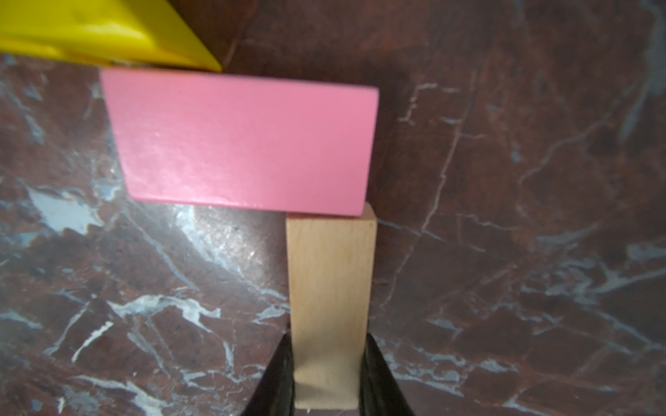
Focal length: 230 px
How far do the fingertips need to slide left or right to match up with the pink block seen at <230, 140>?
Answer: left by 0.023 metres
